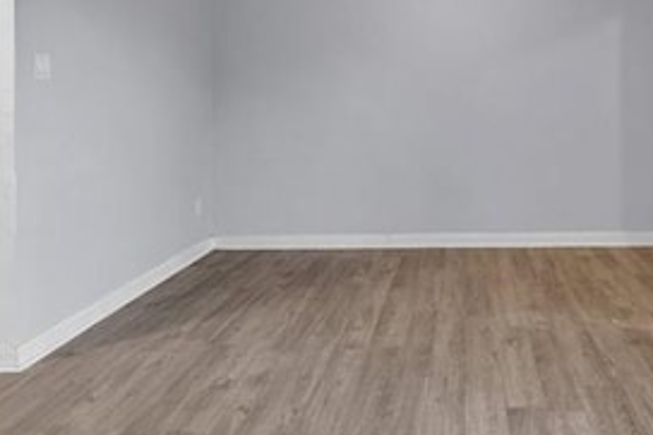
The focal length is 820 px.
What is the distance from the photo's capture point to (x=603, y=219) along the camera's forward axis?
6281mm

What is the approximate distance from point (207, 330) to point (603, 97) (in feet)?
11.6

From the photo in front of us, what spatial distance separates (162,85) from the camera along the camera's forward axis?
5567mm

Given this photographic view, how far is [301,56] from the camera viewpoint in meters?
6.44

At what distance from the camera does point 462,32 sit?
623 cm

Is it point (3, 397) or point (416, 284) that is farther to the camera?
point (416, 284)

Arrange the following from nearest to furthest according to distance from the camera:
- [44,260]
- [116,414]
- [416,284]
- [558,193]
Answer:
[116,414] < [44,260] < [416,284] < [558,193]

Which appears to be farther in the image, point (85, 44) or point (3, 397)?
point (85, 44)

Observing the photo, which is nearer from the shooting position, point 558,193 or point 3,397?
point 3,397

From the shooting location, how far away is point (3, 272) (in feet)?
13.1

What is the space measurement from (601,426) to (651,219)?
11.8ft

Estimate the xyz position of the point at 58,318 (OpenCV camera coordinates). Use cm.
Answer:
(-131, 48, 442)

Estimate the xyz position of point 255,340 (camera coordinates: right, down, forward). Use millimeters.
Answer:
(-335, 600, 4348)

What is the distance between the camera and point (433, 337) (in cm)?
425

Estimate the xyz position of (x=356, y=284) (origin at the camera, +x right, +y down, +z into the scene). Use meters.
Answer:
(0.21, 0.42, 5.42)

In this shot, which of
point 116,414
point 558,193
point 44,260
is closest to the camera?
point 116,414

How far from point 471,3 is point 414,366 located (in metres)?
3.39

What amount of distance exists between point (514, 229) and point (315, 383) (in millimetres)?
3160

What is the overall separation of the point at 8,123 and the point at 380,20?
3.24m

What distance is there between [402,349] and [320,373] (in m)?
0.48

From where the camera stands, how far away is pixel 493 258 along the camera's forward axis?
6060mm

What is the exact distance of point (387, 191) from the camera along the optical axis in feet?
21.4

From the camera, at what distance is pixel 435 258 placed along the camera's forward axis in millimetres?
6115
